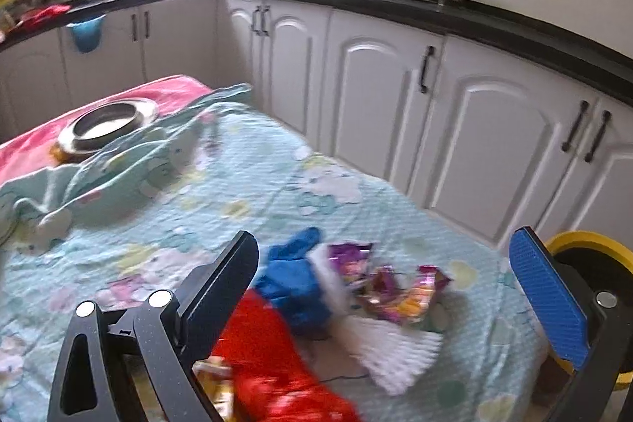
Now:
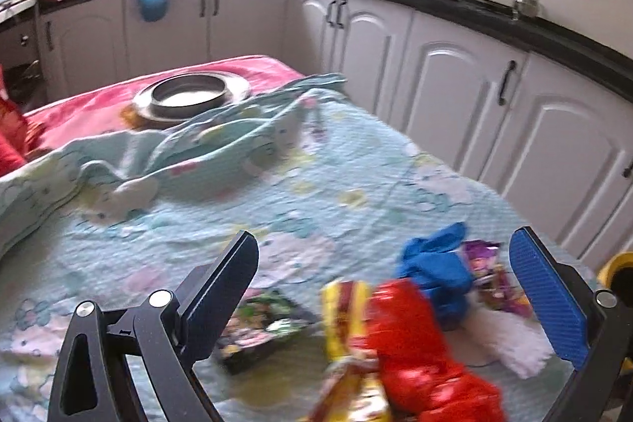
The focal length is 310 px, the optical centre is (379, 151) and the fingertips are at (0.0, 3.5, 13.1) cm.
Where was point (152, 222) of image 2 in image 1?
[67, 249]
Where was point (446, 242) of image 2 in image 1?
[295, 249]
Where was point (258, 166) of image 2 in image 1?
[154, 187]
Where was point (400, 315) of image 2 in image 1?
[240, 325]
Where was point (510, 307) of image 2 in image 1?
[386, 314]
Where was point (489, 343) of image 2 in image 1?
[353, 355]
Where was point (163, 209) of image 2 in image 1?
[75, 236]
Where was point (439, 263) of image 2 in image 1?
[287, 271]
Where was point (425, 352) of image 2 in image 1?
[268, 363]
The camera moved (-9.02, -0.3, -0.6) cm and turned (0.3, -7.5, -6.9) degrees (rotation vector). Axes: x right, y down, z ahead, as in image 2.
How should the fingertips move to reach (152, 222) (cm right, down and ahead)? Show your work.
In image 1: (67, 249)
Lens distortion: too large to triangulate
Estimated depth ≈ 21.8 cm
Right of the camera ≈ -20.4 cm
Down from the camera ≈ 6.4 cm
From the fingertips = (right, down, depth) - fingertips = (-20.4, 6.4, 21.8) - (0.0, 3.5, 13.1) = (-20.4, 2.9, 8.7) cm
Would closing now pinch that exact spot? no
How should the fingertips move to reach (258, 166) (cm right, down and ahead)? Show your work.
In image 1: (154, 187)
Lens distortion: too large to triangulate
Estimated depth ≈ 32.4 cm
Right of the camera ≈ -13.5 cm
Down from the camera ≈ 1.7 cm
From the fingertips = (right, down, depth) - fingertips = (-13.5, 1.7, 32.4) - (0.0, 3.5, 13.1) = (-13.5, -1.8, 19.3) cm
Would closing now pinch that exact spot? no
